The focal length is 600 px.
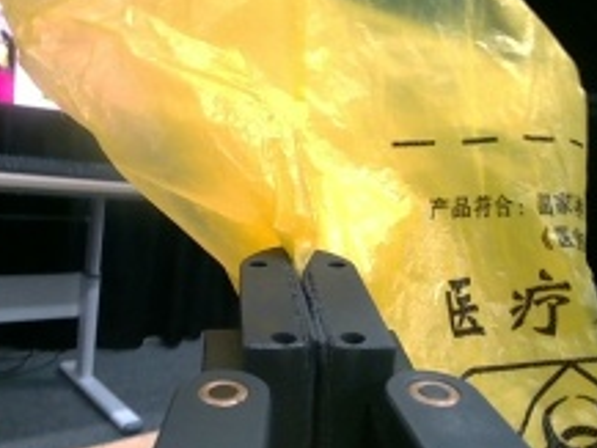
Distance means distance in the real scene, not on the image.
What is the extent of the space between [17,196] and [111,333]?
66.8cm

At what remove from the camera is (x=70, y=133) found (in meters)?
1.929

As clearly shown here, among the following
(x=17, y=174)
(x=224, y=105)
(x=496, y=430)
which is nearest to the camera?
(x=496, y=430)

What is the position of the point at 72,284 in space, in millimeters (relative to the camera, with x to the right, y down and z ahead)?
(-752, 201, 1910)

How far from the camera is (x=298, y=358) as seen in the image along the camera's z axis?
0.080m

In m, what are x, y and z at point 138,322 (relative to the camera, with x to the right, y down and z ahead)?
(-0.641, 0.397, 2.319)

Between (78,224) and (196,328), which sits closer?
(78,224)

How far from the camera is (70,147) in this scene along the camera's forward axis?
1.934m

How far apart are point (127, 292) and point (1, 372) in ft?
1.791

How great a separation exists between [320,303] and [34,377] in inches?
81.94

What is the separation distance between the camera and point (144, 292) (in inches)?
90.59

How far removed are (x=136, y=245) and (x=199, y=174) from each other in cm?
218.8

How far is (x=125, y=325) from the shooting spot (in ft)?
7.467

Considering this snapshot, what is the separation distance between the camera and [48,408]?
1737mm

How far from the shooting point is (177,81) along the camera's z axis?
128 millimetres

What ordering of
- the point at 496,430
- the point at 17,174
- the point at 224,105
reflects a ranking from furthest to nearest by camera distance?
the point at 17,174
the point at 224,105
the point at 496,430

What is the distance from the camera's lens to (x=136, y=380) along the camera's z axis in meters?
2.060

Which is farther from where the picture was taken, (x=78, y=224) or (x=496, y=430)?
(x=78, y=224)

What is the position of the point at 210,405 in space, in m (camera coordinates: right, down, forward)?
(-0.011, 0.022, 0.069)

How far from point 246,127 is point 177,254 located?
2290 millimetres

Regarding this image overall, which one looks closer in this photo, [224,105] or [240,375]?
[240,375]

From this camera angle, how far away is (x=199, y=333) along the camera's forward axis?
2528mm
